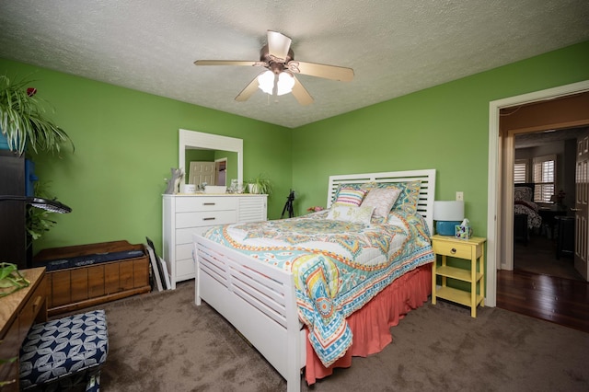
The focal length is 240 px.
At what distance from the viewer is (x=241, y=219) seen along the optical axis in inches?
146

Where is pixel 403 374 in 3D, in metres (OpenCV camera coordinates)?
(0.71, 1.17, 1.60)

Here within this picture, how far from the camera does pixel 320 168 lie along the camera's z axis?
4.39 metres

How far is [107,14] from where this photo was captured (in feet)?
5.88

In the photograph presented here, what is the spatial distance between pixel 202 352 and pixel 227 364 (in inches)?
10.1

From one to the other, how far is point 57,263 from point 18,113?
1409mm

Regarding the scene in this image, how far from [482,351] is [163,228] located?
143 inches

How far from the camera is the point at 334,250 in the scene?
1.68 m

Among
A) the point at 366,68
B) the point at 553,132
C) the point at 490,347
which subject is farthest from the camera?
the point at 553,132

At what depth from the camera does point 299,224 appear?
2643 mm

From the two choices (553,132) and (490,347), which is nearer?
(490,347)

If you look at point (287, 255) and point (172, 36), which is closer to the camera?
point (287, 255)

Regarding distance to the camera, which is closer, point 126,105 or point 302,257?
point 302,257

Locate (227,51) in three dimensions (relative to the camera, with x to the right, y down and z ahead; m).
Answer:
(-0.61, -1.33, 2.24)

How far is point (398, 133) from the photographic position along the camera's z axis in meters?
3.33

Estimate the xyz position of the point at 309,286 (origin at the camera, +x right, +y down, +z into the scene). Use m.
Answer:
(0.09, 0.52, 1.40)

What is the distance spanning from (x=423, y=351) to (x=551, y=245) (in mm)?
5579

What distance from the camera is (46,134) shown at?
6.85 ft

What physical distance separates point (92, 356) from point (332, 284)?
133cm

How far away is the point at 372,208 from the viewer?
9.05ft

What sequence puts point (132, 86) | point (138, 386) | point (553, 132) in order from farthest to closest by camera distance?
point (553, 132) > point (132, 86) > point (138, 386)

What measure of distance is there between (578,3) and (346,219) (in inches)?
94.3

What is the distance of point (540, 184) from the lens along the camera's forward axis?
6547mm
